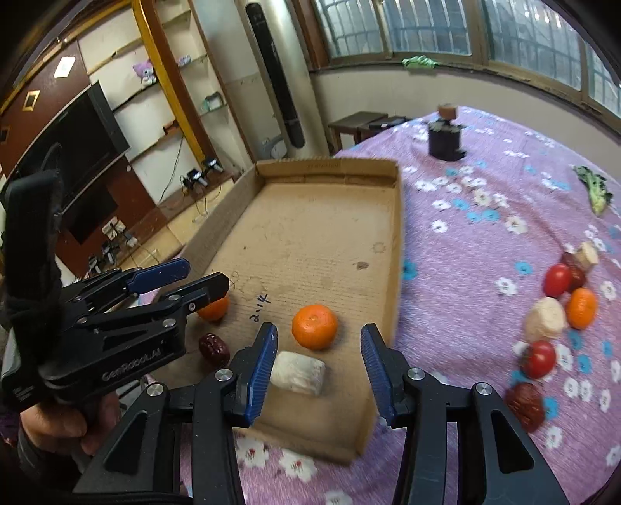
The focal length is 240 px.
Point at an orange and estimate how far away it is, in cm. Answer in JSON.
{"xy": [313, 328], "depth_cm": 16.1}
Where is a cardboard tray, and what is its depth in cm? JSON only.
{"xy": [298, 234], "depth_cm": 25.9}
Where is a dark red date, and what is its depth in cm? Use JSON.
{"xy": [216, 353], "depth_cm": 16.6}
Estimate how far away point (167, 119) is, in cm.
133.7
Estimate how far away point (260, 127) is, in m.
1.850
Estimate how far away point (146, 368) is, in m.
0.082
